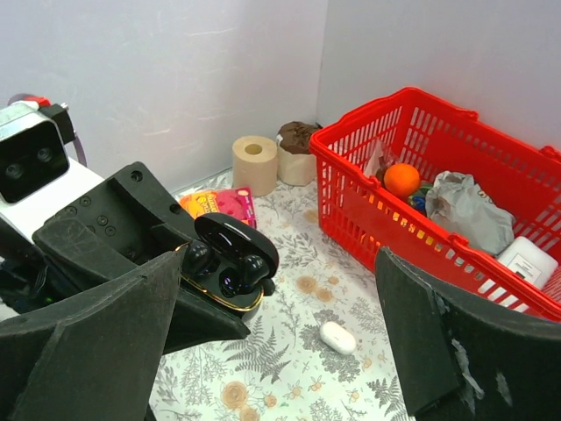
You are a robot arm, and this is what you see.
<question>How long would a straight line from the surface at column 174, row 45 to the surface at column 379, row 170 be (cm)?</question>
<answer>About 50.6 cm.</answer>
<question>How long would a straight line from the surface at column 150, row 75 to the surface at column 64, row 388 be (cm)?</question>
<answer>About 71.7 cm.</answer>
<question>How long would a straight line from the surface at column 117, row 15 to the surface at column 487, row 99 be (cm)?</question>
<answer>About 69.1 cm.</answer>
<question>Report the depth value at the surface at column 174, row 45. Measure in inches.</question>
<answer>Its depth is about 26.4 in.</answer>
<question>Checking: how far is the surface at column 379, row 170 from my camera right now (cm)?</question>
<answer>Close to 78.7 cm.</answer>
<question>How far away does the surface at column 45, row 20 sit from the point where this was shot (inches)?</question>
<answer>It's roughly 20.9 in from the lens.</answer>
